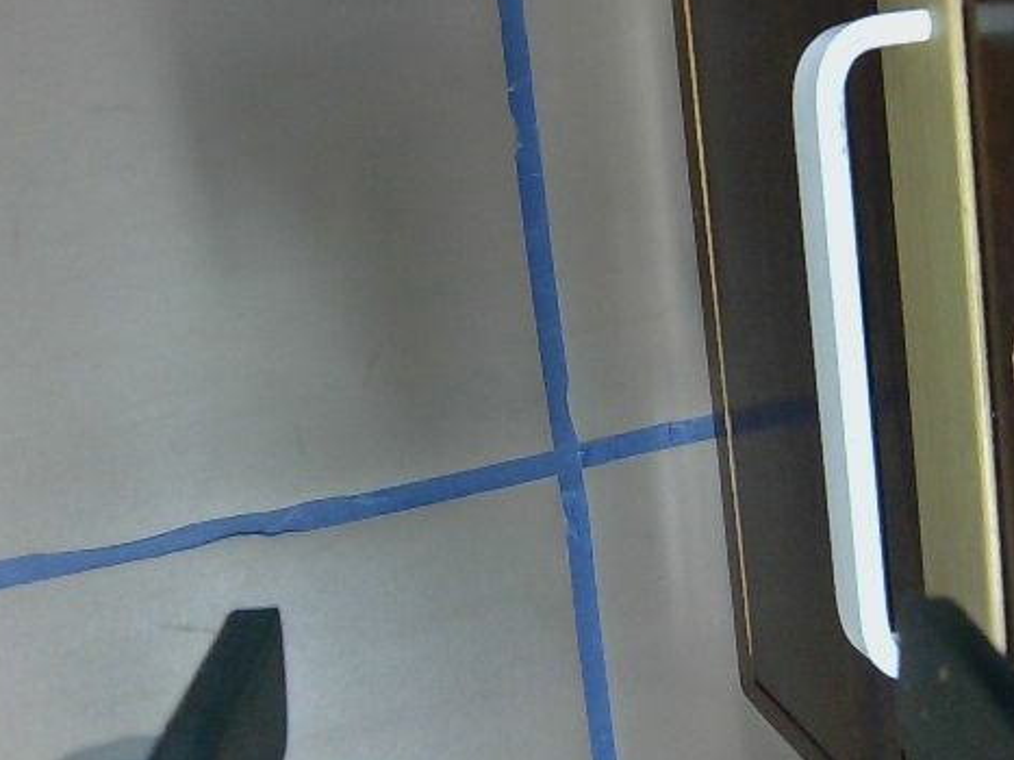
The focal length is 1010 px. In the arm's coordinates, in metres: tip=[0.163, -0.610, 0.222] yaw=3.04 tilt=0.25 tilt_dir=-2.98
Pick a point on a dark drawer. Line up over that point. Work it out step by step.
Dark drawer: pixel (850, 348)
Going straight down, the gripper lands at: (401, 391)
Error right in the picture ≈ 0.088 m
Error up in the picture ≈ 0.032 m
Picture right, in the arm's axes = (cos(yaw), sin(yaw)) = (cos(3.04), sin(3.04)) = (-0.995, 0.101)
Picture up, in the arm's axes = (-sin(yaw), cos(yaw)) = (-0.101, -0.995)
Move = error right × picture right + error up × picture up = 0.088 × (-0.995, 0.101) + 0.032 × (-0.101, -0.995) = (-0.091, -0.023) m
Goal = tip + move = (0.163, -0.610) + (-0.091, -0.023) = (0.072, -0.633) m
Length of the move = √((-0.091)² + (-0.023)²) = 0.094 m
Lined up already (within 0.02 m)? 0.094 ≥ 0.02, so no
